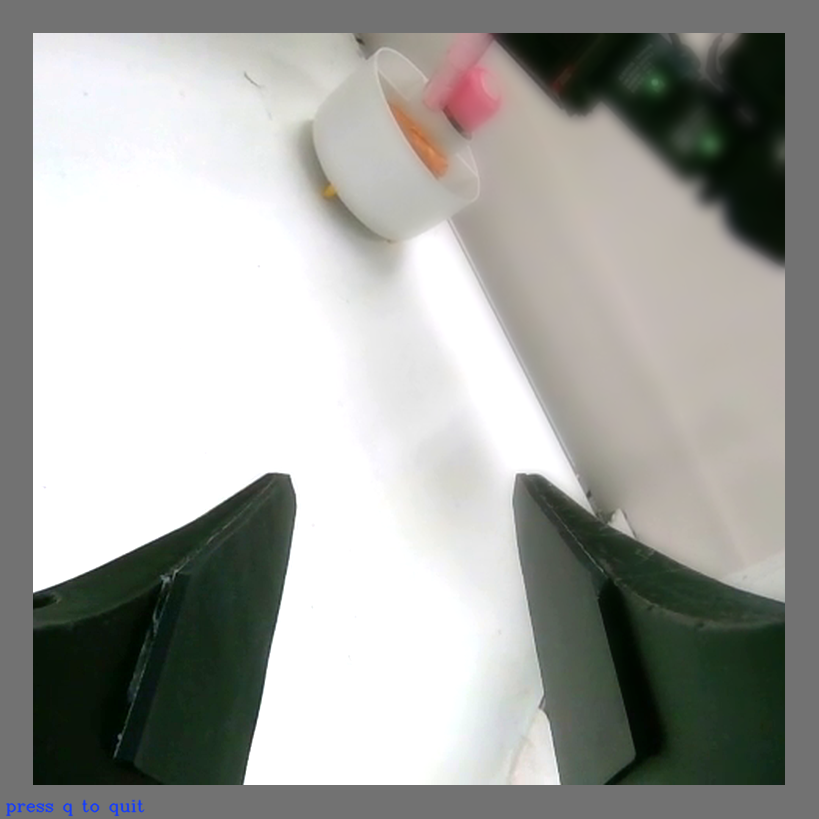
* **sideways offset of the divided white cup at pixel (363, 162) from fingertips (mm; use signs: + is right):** -45
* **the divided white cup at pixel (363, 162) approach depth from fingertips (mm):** 400
